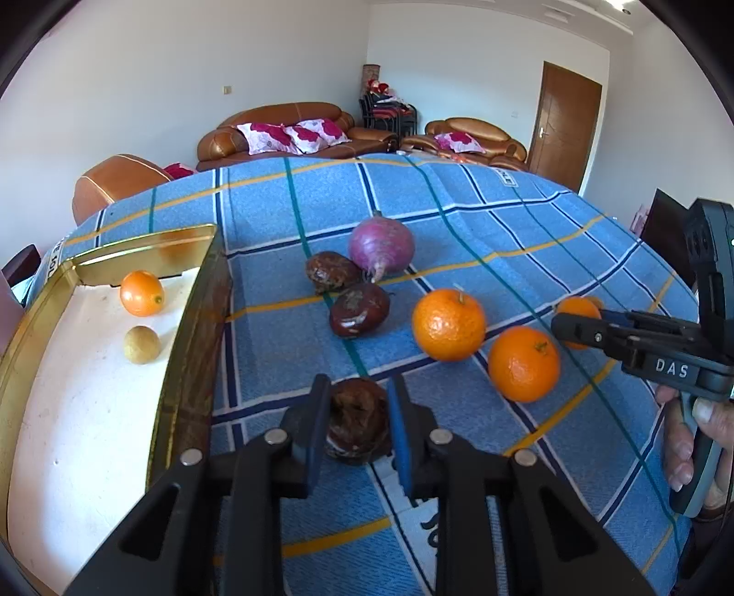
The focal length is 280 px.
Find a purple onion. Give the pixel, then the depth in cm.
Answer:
(380,245), 19.9 cm

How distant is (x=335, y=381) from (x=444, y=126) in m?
3.860

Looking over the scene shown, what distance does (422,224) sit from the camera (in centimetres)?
28.2

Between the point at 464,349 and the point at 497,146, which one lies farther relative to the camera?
the point at 497,146

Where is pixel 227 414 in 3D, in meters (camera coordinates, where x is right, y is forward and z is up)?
(-0.073, 0.137, -0.056)

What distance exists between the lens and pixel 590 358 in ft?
0.553

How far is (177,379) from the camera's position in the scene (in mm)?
101

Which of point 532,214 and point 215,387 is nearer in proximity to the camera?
point 215,387

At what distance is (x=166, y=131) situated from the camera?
153.5 cm

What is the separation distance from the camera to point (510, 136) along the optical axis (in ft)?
9.381

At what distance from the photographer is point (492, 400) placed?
14.9 centimetres

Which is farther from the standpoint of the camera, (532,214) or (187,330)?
(532,214)

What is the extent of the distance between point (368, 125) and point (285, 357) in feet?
13.194

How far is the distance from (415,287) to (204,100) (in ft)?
9.009

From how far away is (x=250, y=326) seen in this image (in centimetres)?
18.4

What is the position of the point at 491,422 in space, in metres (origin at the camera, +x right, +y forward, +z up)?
(0.075, 0.138, -0.062)

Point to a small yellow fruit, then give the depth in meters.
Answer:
(141, 344), 0.137 meters

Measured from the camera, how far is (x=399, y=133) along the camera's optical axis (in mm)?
3127

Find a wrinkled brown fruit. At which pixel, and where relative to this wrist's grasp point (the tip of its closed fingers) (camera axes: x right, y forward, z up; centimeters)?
(357, 423), offset (0.0, -2.3, -1.0)

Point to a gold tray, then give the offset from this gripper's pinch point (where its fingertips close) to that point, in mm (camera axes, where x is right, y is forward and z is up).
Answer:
(195, 294), offset (-88, 3, 45)

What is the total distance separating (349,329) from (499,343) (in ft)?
0.295
